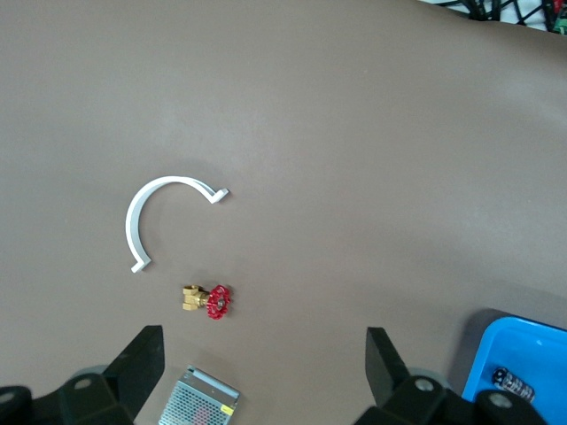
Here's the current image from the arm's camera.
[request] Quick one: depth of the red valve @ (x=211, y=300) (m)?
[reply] 0.509 m
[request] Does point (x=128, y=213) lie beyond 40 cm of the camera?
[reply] yes
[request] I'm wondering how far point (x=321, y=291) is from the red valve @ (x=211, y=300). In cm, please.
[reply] 16.7 cm
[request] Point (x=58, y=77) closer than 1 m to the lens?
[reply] yes
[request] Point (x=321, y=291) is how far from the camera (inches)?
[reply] 21.0 in
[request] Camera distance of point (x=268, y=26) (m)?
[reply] 0.514 m
